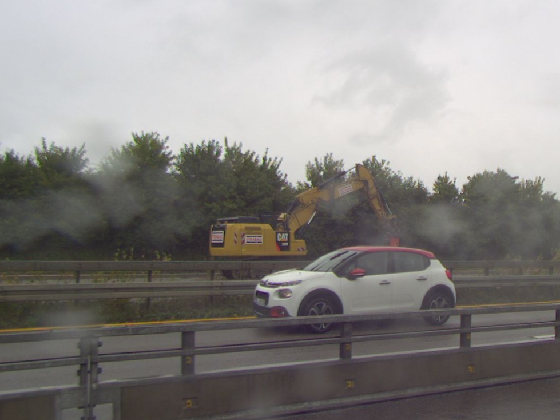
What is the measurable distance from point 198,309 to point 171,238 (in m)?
24.1

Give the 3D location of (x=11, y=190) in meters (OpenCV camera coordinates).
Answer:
(-14.60, -0.96, 34.17)

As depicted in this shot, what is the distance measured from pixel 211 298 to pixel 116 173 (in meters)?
26.9

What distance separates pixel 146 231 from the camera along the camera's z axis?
118ft

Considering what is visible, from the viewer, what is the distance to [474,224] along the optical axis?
4639cm

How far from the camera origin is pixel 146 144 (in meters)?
37.7

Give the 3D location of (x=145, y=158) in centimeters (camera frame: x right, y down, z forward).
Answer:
(-810, -304, 3697)

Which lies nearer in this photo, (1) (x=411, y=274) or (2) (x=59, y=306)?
(1) (x=411, y=274)

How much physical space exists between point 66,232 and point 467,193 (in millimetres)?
31606

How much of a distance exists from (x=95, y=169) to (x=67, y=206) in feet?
14.4

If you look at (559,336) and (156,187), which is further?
(156,187)

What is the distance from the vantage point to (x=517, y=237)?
4669 centimetres

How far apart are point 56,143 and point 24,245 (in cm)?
687

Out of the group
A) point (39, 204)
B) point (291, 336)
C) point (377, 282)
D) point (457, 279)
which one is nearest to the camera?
point (291, 336)

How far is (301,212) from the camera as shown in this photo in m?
28.4

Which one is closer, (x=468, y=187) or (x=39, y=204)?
(x=39, y=204)

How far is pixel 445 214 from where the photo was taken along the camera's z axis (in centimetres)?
4531

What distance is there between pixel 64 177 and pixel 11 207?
129 inches

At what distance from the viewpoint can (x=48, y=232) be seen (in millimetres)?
34900

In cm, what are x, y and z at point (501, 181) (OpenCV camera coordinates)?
(1940, -250, 4735)

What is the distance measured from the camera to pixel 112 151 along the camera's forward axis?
3816 cm

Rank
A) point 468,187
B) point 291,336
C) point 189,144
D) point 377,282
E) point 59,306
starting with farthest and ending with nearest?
point 468,187, point 189,144, point 59,306, point 377,282, point 291,336

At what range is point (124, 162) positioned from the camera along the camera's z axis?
120 ft
